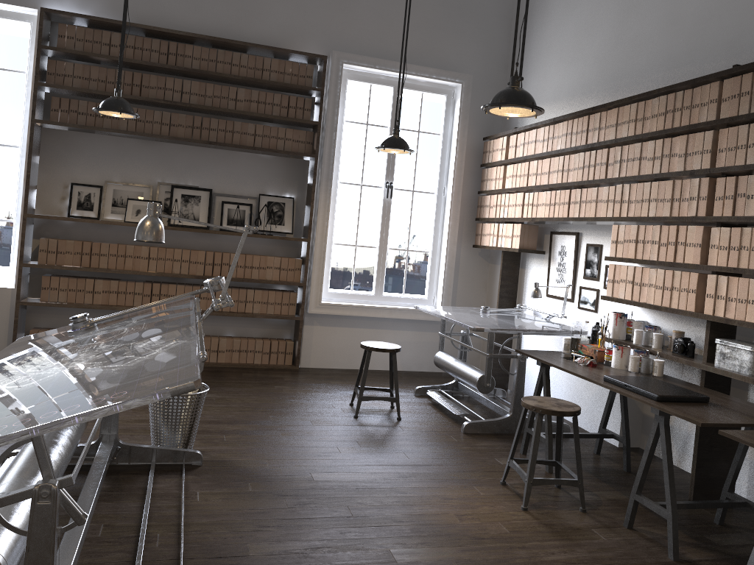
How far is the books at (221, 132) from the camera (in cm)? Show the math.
Endpoints: (222, 119), (220, 143)
Actual size ≈ 22.4 cm
Apparent size = √((222 − 220)² + (143 − 119)²) = 24 px
Focal length ≈ 650 px
Distance from the camera = focal length × actual size ÷ apparent size = 650 × 22.4 ÷ 24 = 606.7 cm
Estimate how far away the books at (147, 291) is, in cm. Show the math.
Endpoints: (148, 281), (146, 304)
Actual size ≈ 20.9 cm
Apparent size = √((148 − 146)² + (304 − 281)²) = 23 px
Distance from the camera = focal length × actual size ÷ apparent size = 650 × 20.9 ÷ 23 = 590.7 cm
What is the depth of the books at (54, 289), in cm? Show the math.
Endpoints: (55, 275), (53, 302)
Actual size ≈ 23.7 cm
Apparent size = √((55 − 53)² + (302 − 275)²) = 27 px
Distance from the camera = focal length × actual size ÷ apparent size = 650 × 23.7 ÷ 27 = 570.6 cm
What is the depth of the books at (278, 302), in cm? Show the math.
Endpoints: (279, 290), (277, 314)
Actual size ≈ 23.4 cm
Apparent size = √((279 − 277)² + (314 − 290)²) = 24 px
Distance from the camera = focal length × actual size ÷ apparent size = 650 × 23.4 ÷ 24 = 633.7 cm
